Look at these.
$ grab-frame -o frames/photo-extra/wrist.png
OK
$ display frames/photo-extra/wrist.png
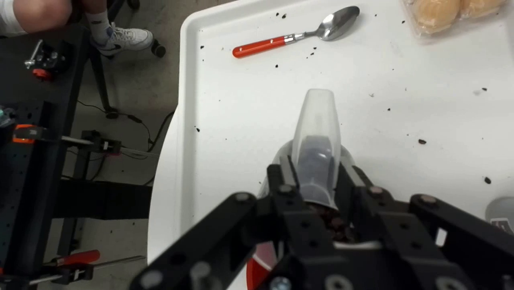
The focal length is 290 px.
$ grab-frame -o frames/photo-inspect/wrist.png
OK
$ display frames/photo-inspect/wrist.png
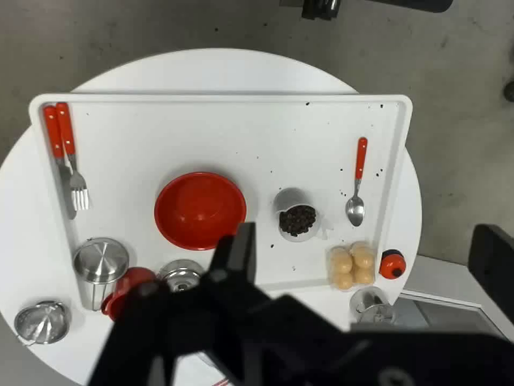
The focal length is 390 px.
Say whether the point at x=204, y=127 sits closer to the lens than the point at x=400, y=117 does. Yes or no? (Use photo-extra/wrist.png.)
No.
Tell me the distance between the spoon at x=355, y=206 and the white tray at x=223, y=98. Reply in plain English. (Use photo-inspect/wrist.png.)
That's roughly 355 mm.
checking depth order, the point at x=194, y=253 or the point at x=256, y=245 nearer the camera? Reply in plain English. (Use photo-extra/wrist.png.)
That would be the point at x=194, y=253.
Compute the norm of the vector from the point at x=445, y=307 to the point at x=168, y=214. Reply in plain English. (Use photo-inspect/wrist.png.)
Somewhere around 1332 mm.
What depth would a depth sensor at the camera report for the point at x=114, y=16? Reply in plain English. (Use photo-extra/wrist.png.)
1626 mm or so.
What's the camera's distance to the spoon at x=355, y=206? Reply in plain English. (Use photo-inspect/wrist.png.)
About 815 mm from the camera.
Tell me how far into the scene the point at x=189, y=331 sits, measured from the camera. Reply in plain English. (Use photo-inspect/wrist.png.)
Roughly 115 mm.
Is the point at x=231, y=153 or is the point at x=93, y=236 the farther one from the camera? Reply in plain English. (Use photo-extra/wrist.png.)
The point at x=93, y=236 is further away.
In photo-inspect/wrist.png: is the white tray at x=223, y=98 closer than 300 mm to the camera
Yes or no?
No.
